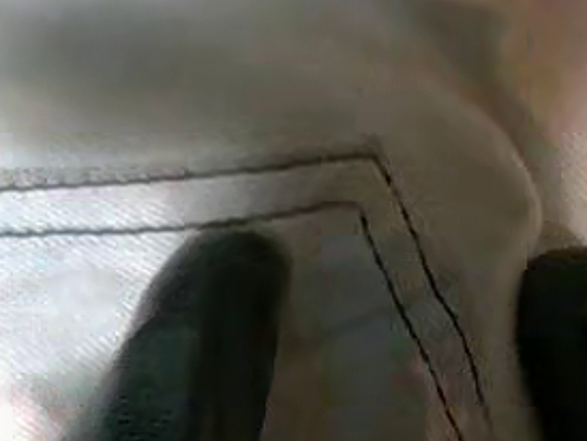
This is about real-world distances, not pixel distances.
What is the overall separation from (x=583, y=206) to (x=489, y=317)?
0.65 inches

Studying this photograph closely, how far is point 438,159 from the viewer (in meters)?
0.10

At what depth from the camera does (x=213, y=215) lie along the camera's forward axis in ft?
0.35

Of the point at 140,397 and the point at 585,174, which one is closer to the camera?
the point at 140,397

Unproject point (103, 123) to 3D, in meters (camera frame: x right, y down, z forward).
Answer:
(-0.024, -0.012, 0.109)

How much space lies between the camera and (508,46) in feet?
0.32

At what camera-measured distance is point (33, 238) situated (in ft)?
0.36

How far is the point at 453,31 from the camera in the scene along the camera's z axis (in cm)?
10.0

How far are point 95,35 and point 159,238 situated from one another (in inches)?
1.05

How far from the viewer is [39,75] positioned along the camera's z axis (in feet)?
0.36

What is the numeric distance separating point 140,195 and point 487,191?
0.04 m

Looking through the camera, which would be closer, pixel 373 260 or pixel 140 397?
pixel 140 397

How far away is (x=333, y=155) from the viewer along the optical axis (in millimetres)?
103

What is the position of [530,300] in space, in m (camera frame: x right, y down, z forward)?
(0.025, 0.008, 0.090)

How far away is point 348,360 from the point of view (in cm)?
10.3

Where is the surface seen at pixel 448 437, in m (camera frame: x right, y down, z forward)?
(0.018, 0.025, 0.098)

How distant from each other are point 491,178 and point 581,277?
0.02 meters

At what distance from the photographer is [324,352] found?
0.10 metres

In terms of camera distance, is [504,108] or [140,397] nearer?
[140,397]
